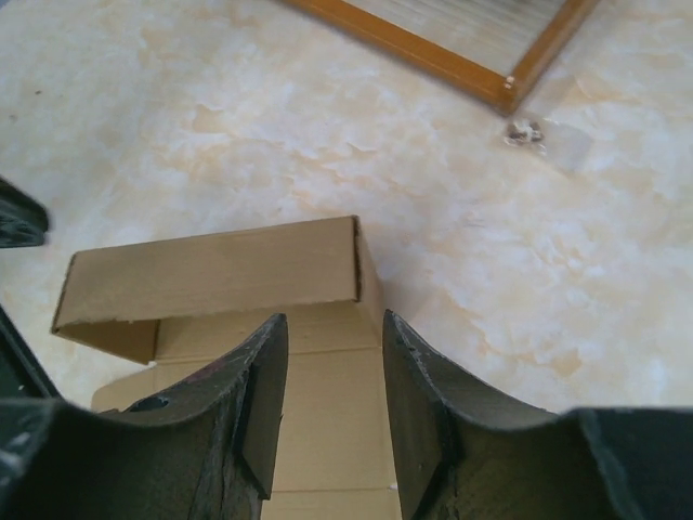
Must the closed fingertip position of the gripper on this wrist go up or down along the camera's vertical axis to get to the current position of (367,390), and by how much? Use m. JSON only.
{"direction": "down", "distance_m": 0.067}

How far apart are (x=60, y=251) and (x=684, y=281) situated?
48.6 cm

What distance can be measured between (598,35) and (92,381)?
1.596 feet

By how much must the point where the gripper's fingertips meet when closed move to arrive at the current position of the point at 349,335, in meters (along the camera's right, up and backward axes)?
(0.006, -0.031, -0.156)

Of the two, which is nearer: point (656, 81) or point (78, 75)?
point (656, 81)

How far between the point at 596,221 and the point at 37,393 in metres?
0.45

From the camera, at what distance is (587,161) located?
30.7 centimetres

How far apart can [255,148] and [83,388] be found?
23.8cm

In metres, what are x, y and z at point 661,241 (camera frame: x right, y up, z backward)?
(0.213, 0.015, -0.283)

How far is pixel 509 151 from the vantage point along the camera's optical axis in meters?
0.32

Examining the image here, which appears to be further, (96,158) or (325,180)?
(96,158)

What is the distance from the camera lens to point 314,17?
39.1 centimetres

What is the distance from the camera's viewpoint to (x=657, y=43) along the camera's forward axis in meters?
0.32

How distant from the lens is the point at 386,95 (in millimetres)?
354

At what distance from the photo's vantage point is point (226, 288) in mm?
229

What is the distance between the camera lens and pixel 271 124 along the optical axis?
368 mm

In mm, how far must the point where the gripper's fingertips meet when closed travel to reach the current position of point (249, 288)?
91

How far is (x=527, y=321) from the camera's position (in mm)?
285

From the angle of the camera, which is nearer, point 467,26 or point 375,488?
point 375,488

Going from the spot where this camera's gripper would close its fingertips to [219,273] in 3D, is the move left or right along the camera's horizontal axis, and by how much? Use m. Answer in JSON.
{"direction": "left", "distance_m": 0.067}

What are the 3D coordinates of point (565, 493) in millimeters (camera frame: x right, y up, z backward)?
(19, -20, -37)

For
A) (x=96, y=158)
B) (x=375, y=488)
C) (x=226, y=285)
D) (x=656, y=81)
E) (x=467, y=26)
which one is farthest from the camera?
(x=96, y=158)

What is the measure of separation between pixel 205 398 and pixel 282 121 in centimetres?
32.6

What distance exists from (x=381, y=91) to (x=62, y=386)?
35.5 centimetres

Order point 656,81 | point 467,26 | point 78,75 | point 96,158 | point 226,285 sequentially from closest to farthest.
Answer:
1. point 226,285
2. point 656,81
3. point 467,26
4. point 96,158
5. point 78,75

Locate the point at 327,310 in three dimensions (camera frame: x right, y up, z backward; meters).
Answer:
(-0.014, -0.034, -0.313)

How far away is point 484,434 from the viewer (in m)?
0.05
